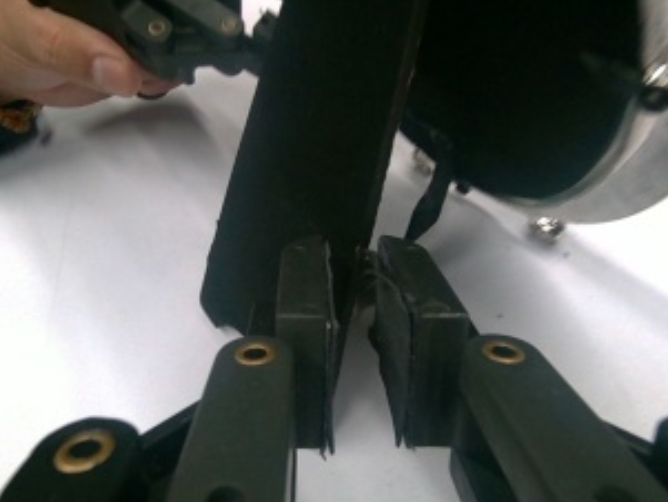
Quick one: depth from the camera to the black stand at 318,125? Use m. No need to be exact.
In this image, the depth of the black stand at 318,125 is roughly 0.09m.
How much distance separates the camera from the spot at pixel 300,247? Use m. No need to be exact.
The spot at pixel 300,247 sits 0.09m from the camera.
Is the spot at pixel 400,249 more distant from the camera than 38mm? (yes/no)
Yes.
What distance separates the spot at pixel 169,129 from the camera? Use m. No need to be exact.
Along the camera's viewing axis, the spot at pixel 169,129 is 0.25m out.
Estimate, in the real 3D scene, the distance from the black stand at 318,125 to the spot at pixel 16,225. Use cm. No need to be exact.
The real-world distance between the black stand at 318,125 and the spot at pixel 16,225 is approximately 20cm.
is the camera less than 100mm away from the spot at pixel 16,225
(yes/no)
No.
